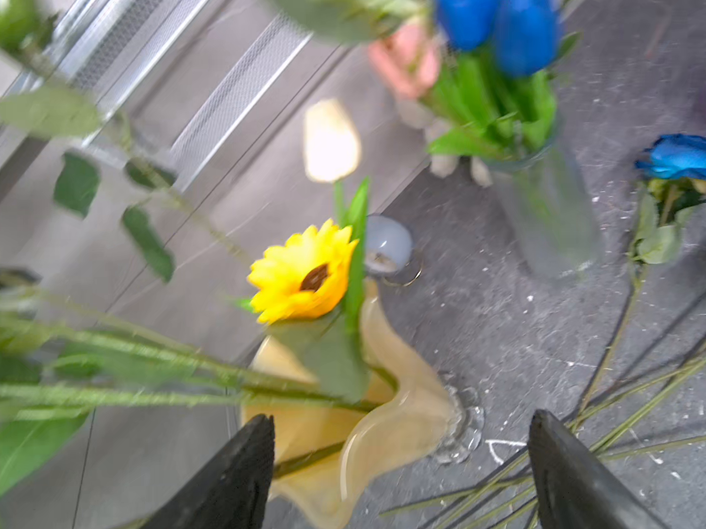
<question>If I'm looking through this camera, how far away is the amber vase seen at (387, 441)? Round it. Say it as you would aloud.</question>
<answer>Twenty-two centimetres</answer>
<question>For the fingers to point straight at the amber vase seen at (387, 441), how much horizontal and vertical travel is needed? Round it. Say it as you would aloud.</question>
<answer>Left one centimetre, then down twelve centimetres</answer>
